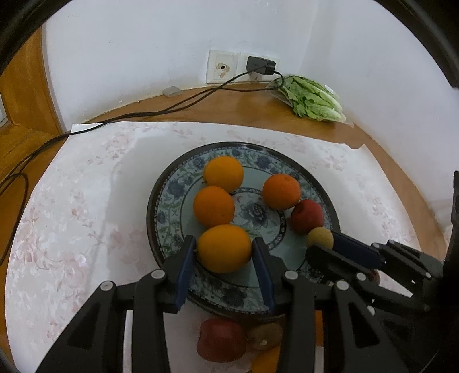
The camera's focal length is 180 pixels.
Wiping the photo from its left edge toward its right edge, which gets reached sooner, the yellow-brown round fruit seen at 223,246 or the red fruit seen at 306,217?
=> The yellow-brown round fruit.
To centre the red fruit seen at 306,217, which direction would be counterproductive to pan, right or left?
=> Left.
